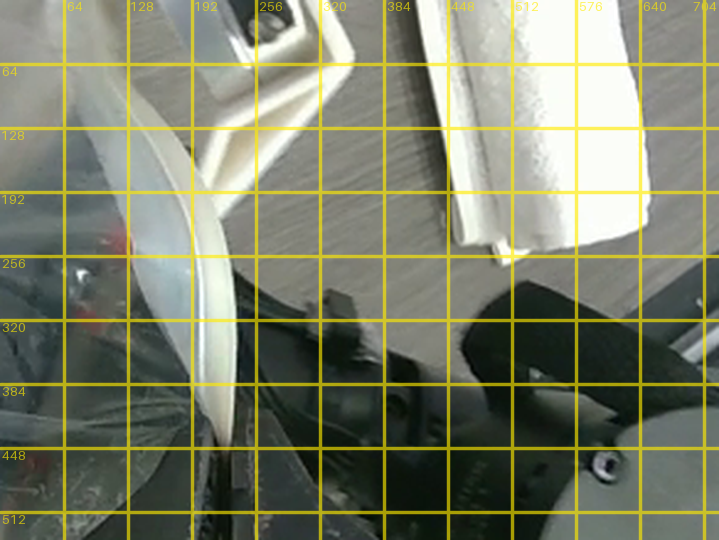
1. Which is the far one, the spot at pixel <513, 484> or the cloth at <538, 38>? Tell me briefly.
My answer is the cloth at <538, 38>.
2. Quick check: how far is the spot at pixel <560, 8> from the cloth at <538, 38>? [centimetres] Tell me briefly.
Somewhere around 1.5 cm.
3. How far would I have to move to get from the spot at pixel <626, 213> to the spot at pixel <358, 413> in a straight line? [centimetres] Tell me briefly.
~27.1 cm
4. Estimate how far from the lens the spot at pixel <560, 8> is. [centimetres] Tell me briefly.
It's 40.8 cm away.
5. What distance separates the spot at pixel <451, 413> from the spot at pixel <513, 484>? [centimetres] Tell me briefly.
About 4.8 cm.
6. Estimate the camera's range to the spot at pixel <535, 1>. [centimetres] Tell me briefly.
Looks like 40.4 cm.
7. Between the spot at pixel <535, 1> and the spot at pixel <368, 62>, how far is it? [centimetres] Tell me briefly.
Roughly 7.3 cm in a straight line.
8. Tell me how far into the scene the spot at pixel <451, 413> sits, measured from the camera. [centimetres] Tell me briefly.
20.0 cm, roughly.
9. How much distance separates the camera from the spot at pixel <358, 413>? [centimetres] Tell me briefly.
Close to 19.4 cm.
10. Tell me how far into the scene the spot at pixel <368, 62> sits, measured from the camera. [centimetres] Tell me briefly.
42.5 cm from the camera.
